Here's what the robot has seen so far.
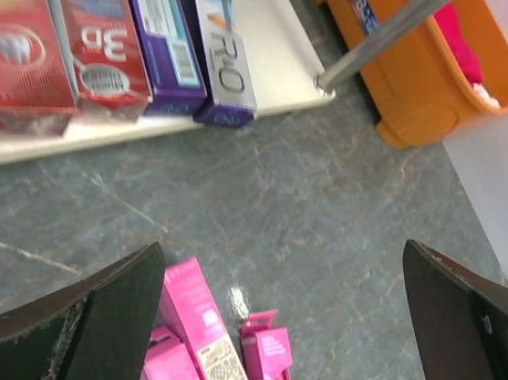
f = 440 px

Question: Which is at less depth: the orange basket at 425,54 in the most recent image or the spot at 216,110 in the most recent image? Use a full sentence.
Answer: Of the spot at 216,110 in the most recent image and the orange basket at 425,54 in the most recent image, the one nearer the lens is the spot at 216,110 in the most recent image.

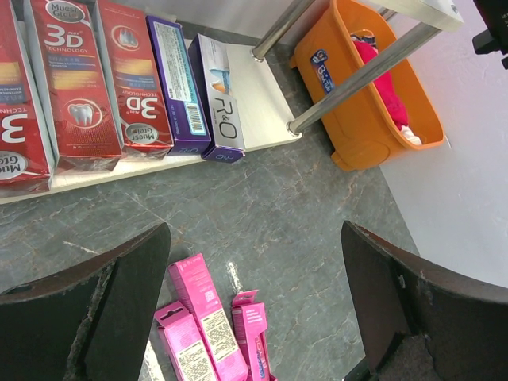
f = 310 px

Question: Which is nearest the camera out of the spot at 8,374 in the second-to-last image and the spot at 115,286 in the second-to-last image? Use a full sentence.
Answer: Checking the spot at 8,374 in the second-to-last image against the spot at 115,286 in the second-to-last image, the one with less depth is the spot at 8,374 in the second-to-last image.

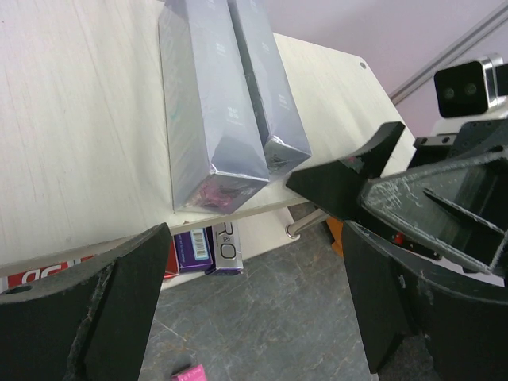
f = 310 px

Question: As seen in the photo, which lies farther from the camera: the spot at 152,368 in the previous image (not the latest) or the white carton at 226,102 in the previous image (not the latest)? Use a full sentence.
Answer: Between the spot at 152,368 in the previous image (not the latest) and the white carton at 226,102 in the previous image (not the latest), the greater distance from the camera belongs to the white carton at 226,102 in the previous image (not the latest).

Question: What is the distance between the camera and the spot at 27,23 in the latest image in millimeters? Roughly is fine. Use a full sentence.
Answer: Seen from the camera, the spot at 27,23 in the latest image lies at a depth of 179 mm.

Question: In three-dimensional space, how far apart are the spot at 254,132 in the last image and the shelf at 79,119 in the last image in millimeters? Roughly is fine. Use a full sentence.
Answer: The spot at 254,132 in the last image and the shelf at 79,119 in the last image are 96 mm apart.

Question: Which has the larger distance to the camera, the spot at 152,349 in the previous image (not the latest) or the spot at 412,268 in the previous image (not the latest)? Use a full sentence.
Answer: Ranking the spot at 152,349 in the previous image (not the latest) and the spot at 412,268 in the previous image (not the latest) by depth, the farther comes out as the spot at 152,349 in the previous image (not the latest).

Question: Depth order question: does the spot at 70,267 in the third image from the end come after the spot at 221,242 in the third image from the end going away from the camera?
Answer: no

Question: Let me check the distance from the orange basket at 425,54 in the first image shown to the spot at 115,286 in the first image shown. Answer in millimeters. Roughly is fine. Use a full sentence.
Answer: The spot at 115,286 in the first image shown lies at a distance from the orange basket at 425,54 in the first image shown of about 595 mm.

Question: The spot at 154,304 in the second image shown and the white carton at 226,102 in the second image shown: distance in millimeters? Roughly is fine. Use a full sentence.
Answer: The actual distance between the spot at 154,304 in the second image shown and the white carton at 226,102 in the second image shown is close to 343 mm.

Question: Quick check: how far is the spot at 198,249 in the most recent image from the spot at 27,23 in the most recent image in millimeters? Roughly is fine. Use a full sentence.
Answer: The 3D distance between the spot at 198,249 in the most recent image and the spot at 27,23 in the most recent image comes to 326 mm.

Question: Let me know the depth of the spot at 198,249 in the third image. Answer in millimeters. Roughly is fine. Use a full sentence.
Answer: The spot at 198,249 in the third image is at a depth of 446 mm.

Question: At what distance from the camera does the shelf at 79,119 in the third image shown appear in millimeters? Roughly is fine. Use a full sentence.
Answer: Looking through the camera, the shelf at 79,119 in the third image shown is about 169 mm away.

